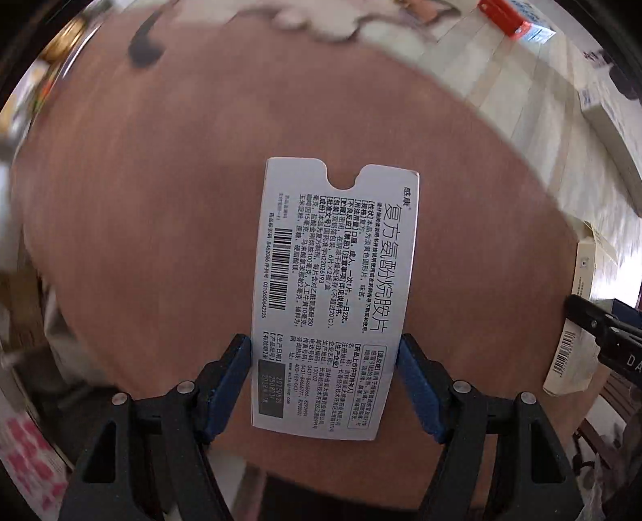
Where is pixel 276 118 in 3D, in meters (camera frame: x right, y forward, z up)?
(-0.031, 0.152, 0.099)

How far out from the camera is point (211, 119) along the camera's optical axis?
15.5cm

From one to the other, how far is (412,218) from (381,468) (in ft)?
0.71

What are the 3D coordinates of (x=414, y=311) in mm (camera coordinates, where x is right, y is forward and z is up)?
(61, 154, -34)

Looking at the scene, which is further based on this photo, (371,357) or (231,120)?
(231,120)

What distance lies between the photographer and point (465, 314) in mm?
154

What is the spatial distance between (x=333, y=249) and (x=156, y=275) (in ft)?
0.47

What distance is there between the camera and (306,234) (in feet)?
0.40

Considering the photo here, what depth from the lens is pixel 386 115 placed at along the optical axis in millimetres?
149

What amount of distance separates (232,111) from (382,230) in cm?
14.1

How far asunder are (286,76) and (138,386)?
0.30 meters

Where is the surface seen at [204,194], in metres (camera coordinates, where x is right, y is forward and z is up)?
(-0.082, 0.158, 0.047)

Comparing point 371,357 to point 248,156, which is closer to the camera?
point 371,357

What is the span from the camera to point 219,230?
160 mm

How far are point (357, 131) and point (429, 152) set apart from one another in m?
0.05

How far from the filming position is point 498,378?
15.5 cm

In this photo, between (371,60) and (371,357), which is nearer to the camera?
(371,357)

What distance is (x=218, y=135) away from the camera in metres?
0.15

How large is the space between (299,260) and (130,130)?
0.21 meters

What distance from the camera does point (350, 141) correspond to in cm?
15.1

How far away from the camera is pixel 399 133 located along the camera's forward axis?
0.489 feet
